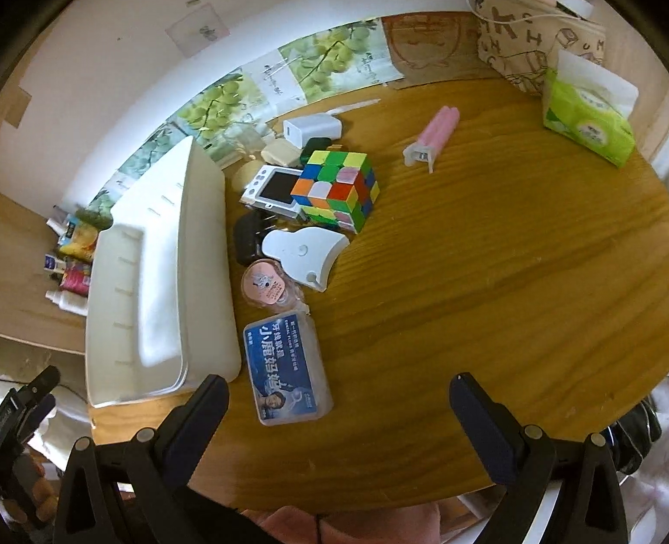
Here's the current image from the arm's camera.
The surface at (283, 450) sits 8.0 in from the camera.
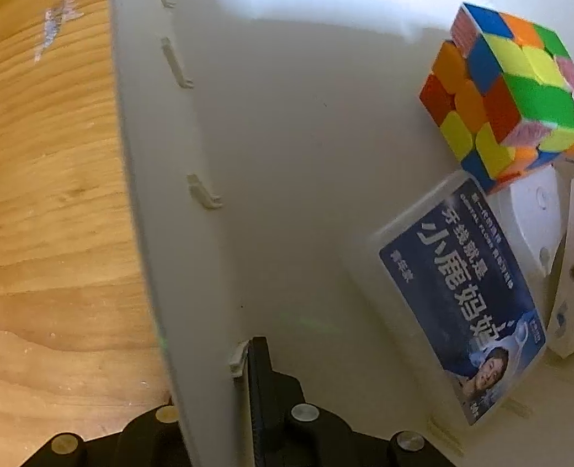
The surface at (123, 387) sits 6.7 in from the camera.
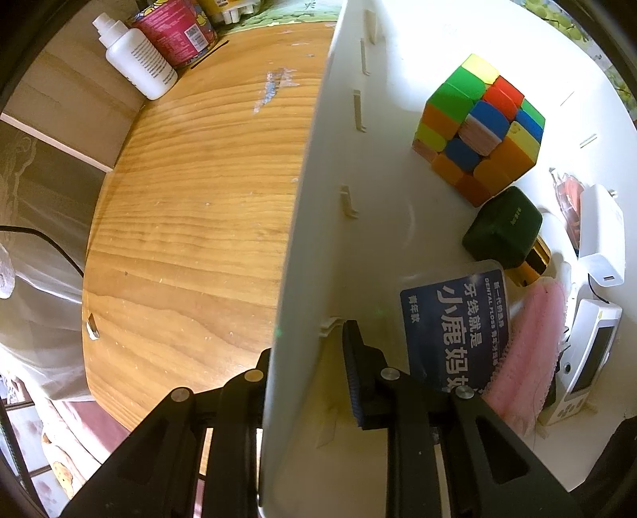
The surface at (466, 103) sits 4.1 in from the camera.
